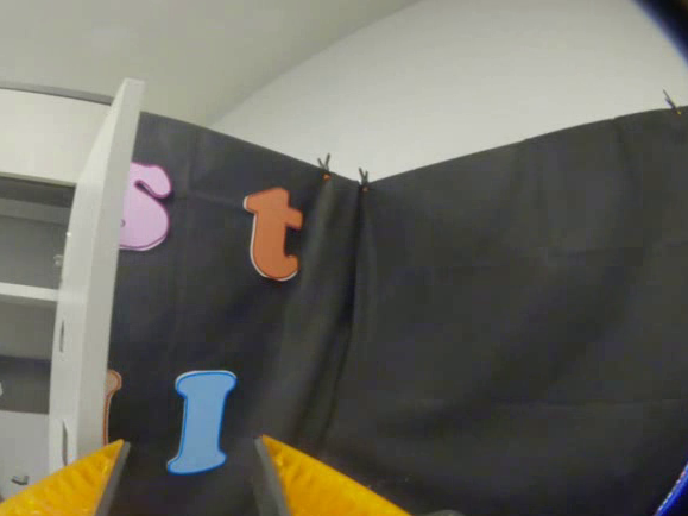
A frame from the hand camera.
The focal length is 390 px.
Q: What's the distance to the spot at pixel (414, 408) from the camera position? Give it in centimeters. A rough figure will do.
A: approx. 84 centimeters
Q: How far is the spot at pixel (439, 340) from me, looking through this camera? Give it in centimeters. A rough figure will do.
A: approx. 88 centimeters
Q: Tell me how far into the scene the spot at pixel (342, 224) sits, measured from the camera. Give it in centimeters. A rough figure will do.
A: approx. 112 centimeters
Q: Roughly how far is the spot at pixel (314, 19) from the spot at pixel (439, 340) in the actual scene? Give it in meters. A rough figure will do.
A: approx. 1.97 meters
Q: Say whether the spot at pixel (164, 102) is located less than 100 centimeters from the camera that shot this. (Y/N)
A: N
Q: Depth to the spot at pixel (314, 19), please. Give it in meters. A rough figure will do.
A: approx. 1.80 meters
